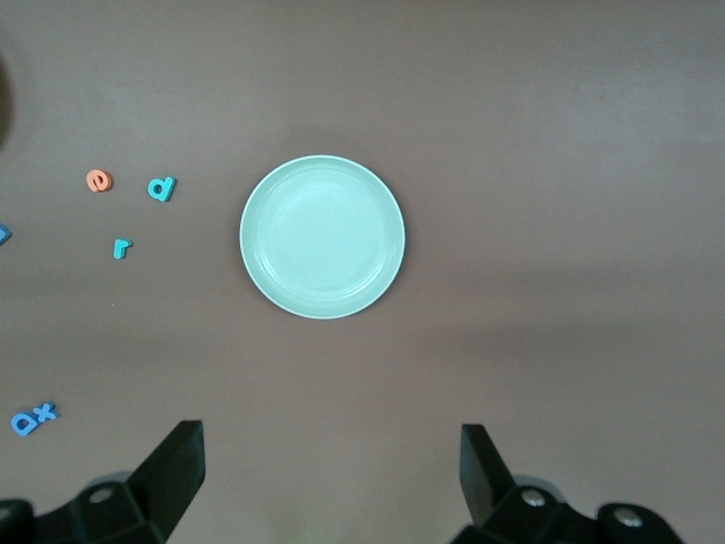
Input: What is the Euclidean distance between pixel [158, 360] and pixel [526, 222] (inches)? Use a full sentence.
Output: The distance separating pixel [158, 360] and pixel [526, 222] is roughly 20.3 in.
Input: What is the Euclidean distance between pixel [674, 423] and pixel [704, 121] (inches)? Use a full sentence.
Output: The distance separating pixel [674, 423] and pixel [704, 121] is roughly 15.9 in.
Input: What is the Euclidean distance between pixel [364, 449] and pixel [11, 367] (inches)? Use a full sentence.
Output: The distance separating pixel [364, 449] and pixel [11, 367] is roughly 19.3 in.
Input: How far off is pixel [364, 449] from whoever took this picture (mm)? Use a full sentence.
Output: In this image, the depth of pixel [364, 449] is roughly 613 mm.
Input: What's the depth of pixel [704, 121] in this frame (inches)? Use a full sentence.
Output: Along the camera's viewing axis, pixel [704, 121] is 20.9 in out.
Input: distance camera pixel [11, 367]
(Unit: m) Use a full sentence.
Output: In this image, the depth of pixel [11, 367] is roughly 0.584 m.
